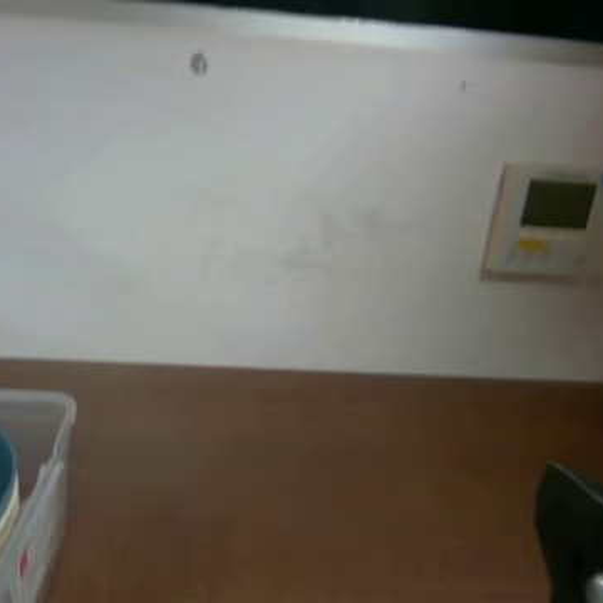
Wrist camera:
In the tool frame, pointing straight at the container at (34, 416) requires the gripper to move down.
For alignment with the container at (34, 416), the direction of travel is left.
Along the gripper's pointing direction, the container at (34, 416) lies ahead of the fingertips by 216 mm.
